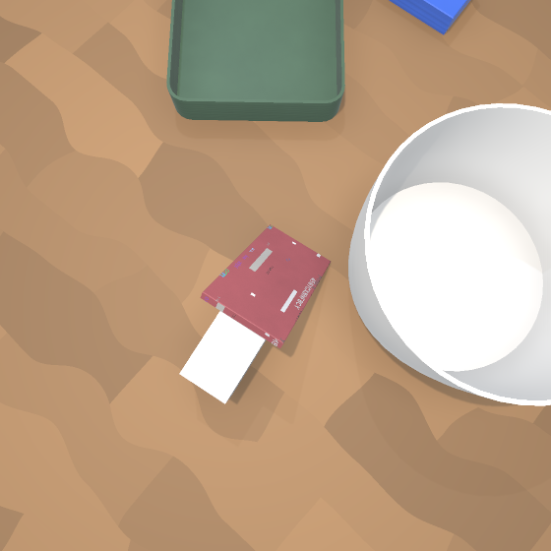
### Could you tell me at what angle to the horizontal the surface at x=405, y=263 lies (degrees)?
0

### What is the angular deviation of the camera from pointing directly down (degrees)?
10

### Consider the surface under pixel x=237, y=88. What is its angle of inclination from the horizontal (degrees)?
0

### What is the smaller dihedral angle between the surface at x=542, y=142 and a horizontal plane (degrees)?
88

